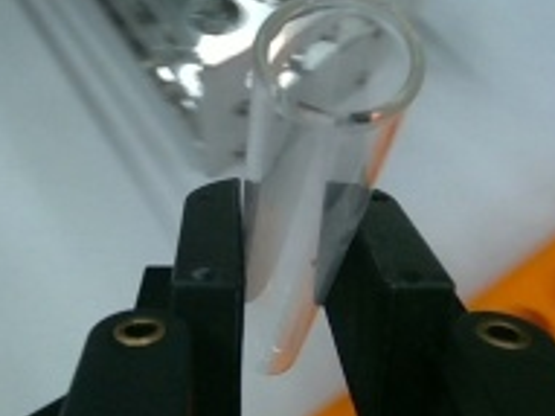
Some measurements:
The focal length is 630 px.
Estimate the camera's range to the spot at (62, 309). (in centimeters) approx. 23.9 centimeters
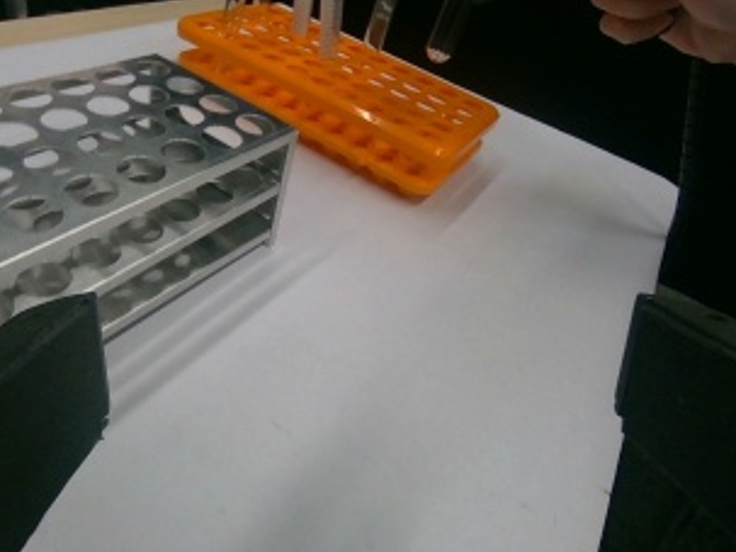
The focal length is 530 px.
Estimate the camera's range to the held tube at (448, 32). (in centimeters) approx. 30.6 centimeters
